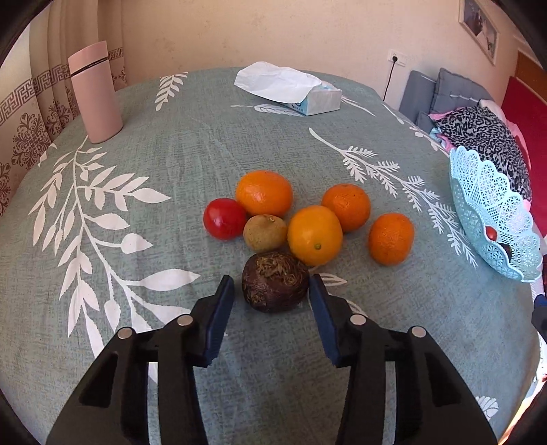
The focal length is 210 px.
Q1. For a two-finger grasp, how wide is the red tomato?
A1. 2.9 centimeters.

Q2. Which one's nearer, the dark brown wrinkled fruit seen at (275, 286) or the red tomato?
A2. The dark brown wrinkled fruit.

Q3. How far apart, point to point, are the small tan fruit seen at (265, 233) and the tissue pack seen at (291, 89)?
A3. 23.4 centimeters.

